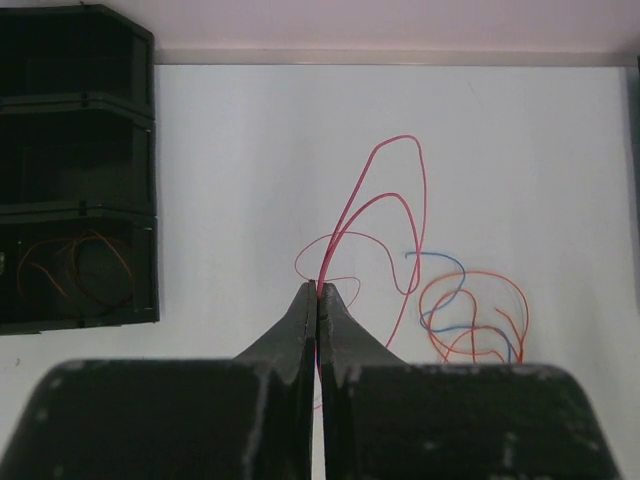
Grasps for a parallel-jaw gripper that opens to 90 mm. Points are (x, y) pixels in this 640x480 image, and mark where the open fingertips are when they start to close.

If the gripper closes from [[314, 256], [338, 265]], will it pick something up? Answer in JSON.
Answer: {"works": true}

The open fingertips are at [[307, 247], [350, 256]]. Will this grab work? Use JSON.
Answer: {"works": true}

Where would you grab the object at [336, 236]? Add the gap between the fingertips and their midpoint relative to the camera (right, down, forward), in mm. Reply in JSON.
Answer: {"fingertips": [[315, 250], [342, 257]], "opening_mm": 32, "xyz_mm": [7, 13, 466]}

